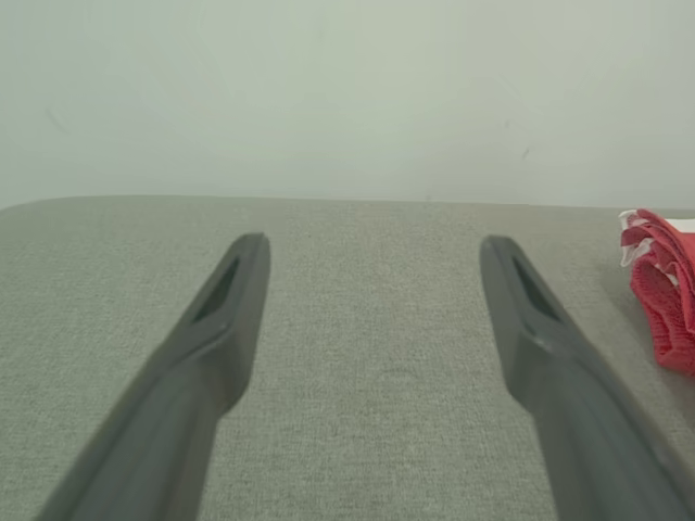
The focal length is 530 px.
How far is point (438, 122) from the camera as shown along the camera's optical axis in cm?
64.6

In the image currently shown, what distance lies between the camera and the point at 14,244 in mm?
413

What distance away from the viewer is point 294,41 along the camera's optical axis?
0.597 m

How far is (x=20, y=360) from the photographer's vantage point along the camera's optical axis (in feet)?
0.969

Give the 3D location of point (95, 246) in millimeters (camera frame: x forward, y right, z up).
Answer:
(404, -194, 11)

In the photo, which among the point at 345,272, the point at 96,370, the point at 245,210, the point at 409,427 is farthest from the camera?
the point at 245,210

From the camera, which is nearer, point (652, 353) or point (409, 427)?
point (409, 427)

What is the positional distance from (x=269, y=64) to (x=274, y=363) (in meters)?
0.432

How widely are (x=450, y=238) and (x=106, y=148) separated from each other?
0.464 metres

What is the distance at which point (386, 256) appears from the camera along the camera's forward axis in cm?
38.9

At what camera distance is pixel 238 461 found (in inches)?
9.52

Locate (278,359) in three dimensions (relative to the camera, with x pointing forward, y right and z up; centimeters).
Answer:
(29.3, -3.8, -5.5)

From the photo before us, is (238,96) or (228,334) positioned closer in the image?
(228,334)

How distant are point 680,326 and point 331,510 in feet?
0.693

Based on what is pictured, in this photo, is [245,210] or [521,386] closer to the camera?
[521,386]

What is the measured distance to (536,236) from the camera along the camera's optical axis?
1.408 feet

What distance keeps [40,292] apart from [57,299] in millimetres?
17

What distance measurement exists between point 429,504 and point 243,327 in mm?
176

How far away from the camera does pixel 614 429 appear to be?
0.221ft

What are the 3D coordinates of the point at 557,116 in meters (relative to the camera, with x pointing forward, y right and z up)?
(0.647, 0.266, 0.182)

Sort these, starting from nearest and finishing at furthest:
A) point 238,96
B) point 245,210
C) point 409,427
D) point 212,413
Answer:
point 212,413, point 409,427, point 245,210, point 238,96

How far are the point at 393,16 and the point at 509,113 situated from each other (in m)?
0.187

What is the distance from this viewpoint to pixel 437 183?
26.99 inches
